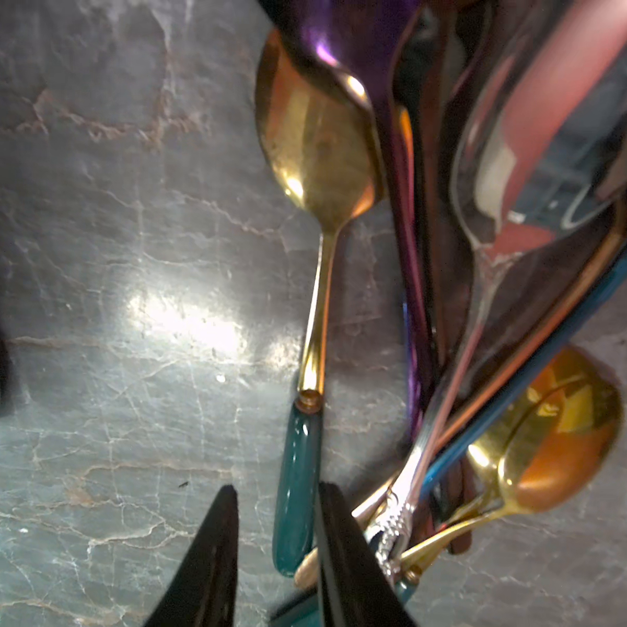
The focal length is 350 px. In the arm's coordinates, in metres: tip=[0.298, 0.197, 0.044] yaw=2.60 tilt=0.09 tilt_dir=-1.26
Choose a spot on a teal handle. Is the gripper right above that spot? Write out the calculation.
Teal handle: pixel (298, 486)
Spot straight below the gripper: (284, 433)
Offset right in the picture ≈ 0.006 m
Offset up in the picture ≈ -0.019 m
Picture right, in the arm's axes = (cos(yaw), sin(yaw)) = (cos(2.60), sin(2.60)) = (-0.857, 0.516)
Picture up, in the arm's axes = (-sin(yaw), cos(yaw)) = (-0.516, -0.857)
Move = offset right · picture right + offset up · picture up = 0.006 · (-0.857, 0.516) + (-0.019) · (-0.516, -0.857) = (0.005, 0.019) m
Target = tip + move = (0.298, 0.197) + (0.005, 0.019) = (0.303, 0.216) m
Length of the move = √(0.005² + 0.019²) = 0.01965 m
Lined up (within 0.02 m)? 0.01965 < 0.02, so yes
